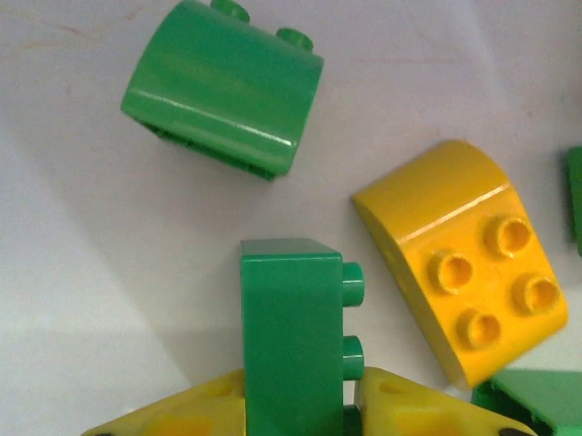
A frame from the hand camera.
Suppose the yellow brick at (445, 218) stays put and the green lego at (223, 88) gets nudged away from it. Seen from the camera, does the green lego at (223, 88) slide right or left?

left

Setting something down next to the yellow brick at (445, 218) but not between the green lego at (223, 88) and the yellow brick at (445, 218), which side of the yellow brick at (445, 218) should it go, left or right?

right

